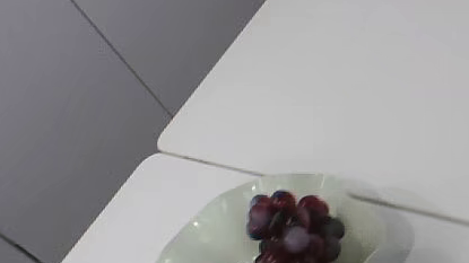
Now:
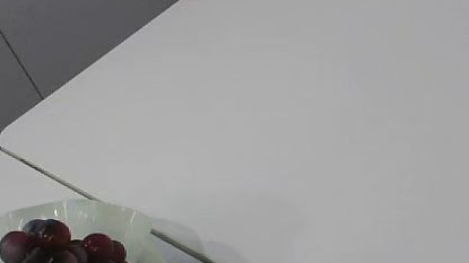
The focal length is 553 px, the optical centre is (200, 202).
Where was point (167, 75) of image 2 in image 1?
[292, 56]
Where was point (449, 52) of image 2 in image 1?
out of view
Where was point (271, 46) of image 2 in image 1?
[385, 9]
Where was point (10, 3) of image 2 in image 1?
[120, 25]
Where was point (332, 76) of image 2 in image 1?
[454, 23]
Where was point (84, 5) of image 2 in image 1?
[179, 9]
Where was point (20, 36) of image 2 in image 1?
[133, 52]
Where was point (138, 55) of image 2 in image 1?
[257, 45]
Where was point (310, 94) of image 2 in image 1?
[437, 44]
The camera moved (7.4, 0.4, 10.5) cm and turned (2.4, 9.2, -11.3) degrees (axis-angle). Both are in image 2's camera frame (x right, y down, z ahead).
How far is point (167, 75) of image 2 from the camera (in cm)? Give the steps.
Match in image 1: (292, 56)
Lens distortion: small
With the camera's turn undone = (292, 56) rotated by (-2.4, -9.2, 11.3) degrees = (226, 94)
Parallax in x = 226 − 167 = 59 px
Pixels from centre = 226 − 200 = 26 px
Depth = (focal length × move right − pixels from centre × move ahead) ÷ parallax = (553 × 7.4 − 26 × 10.5) ÷ 59 = (4092.2 − 273) ÷ 59 = 3819.2 ÷ 59 = 64.7 cm
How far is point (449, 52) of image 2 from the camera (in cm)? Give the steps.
Match in image 1: out of view, so can't triangulate
Depth ≈ 48.7 cm
